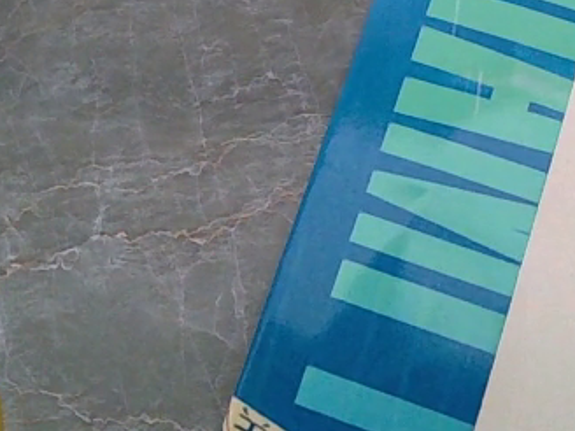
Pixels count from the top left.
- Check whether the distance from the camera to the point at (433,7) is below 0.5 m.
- yes
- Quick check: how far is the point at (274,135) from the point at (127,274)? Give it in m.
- Estimated: 0.056 m.
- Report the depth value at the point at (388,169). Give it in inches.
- 7.3 in, roughly.
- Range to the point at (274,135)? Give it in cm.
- Close to 19.2 cm.
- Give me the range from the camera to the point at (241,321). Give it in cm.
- Depth: 18.9 cm.
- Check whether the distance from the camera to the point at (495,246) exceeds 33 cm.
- no
